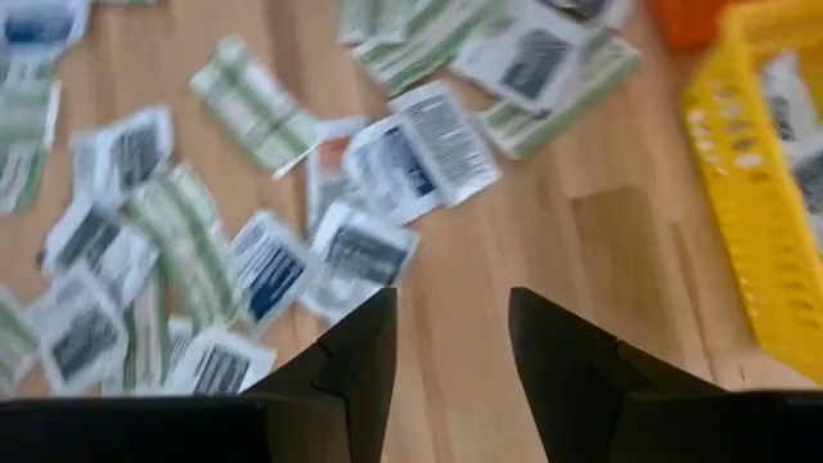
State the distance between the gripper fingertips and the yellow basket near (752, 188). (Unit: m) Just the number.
0.136

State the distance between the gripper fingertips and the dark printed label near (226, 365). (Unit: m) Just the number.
0.143

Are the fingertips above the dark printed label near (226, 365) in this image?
yes

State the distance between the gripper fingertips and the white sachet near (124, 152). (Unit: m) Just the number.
0.202

